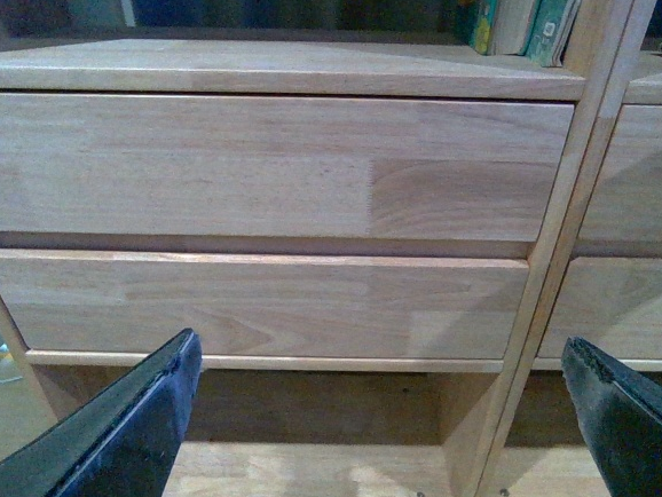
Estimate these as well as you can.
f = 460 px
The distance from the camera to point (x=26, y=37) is 53.3 centimetres.
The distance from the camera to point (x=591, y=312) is 48.9 centimetres.
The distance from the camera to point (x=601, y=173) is 40.3 centimetres.
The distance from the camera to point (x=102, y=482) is 6.7 centimetres.
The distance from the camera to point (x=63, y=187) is 42.0 centimetres.
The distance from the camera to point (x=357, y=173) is 40.4 centimetres.
